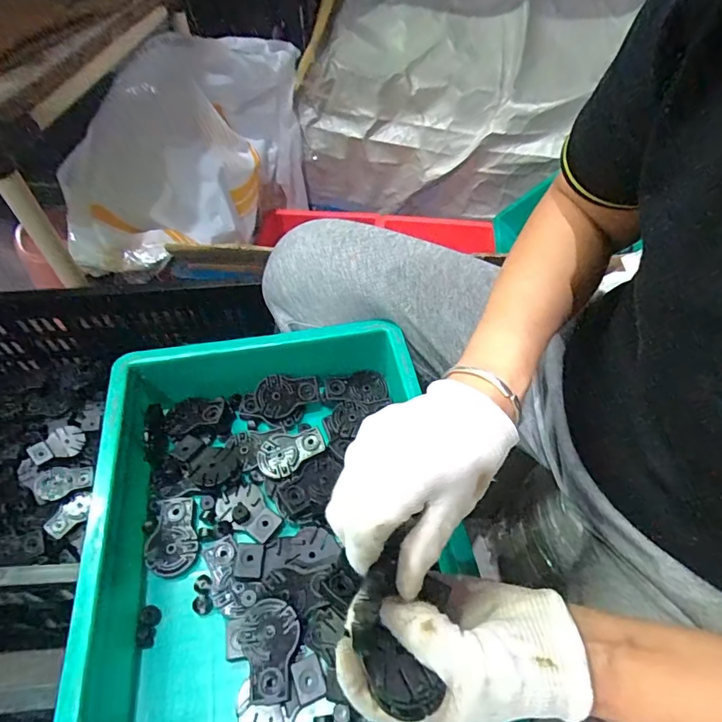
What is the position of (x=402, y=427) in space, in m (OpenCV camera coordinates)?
(0.025, 0.041, 0.284)

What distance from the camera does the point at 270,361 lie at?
0.449 m

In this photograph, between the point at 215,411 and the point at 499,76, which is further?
the point at 499,76

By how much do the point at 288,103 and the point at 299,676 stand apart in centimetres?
92.9

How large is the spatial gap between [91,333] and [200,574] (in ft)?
1.376

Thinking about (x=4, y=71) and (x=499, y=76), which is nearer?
(x=4, y=71)

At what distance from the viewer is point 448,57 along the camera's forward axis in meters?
0.881

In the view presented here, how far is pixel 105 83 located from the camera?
0.652 metres

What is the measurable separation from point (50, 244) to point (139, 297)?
0.113 m

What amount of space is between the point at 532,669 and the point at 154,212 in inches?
30.07

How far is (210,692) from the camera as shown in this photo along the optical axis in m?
0.338

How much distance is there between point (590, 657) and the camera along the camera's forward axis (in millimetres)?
244

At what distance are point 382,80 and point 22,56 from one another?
0.583 meters

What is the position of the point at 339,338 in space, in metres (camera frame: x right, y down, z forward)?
(-0.020, -0.022, 0.447)

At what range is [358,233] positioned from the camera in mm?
442

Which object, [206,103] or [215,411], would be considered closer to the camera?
[215,411]

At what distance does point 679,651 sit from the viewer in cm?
24.6

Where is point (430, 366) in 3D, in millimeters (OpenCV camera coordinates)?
(69, 5, 458)

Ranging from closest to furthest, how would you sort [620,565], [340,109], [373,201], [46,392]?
[620,565] → [46,392] → [340,109] → [373,201]

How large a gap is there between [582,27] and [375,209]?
50.1cm

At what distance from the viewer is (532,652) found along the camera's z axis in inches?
9.28

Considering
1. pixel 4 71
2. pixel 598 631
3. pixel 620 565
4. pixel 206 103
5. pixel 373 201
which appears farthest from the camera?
pixel 373 201

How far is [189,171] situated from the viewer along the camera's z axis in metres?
0.797
